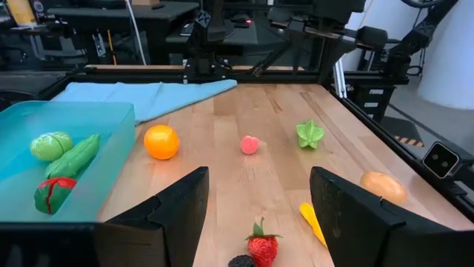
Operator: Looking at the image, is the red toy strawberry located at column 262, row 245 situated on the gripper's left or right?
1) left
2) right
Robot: 2
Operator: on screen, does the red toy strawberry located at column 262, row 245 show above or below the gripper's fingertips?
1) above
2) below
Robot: 2
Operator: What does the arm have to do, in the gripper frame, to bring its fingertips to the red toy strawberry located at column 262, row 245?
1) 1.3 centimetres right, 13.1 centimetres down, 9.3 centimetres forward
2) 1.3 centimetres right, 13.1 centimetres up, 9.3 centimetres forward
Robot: 1
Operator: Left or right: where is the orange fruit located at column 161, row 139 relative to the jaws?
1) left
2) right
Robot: 1
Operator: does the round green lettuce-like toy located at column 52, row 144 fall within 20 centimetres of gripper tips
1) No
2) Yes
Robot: 1
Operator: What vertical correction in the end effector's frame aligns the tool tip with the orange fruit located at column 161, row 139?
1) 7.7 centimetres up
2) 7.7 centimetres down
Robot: 2
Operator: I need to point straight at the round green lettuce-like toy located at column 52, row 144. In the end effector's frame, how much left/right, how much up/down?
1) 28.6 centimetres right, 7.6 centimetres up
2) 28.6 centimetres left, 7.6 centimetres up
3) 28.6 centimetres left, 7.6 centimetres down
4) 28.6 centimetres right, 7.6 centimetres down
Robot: 3
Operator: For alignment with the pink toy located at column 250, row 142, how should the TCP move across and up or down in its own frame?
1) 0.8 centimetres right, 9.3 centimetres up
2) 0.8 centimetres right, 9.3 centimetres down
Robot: 2
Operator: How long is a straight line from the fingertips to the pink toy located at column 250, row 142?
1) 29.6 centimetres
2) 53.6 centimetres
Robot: 1
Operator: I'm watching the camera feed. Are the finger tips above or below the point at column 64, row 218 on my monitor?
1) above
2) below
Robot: 1
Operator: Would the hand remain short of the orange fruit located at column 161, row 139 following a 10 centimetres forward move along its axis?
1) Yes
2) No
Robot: 1
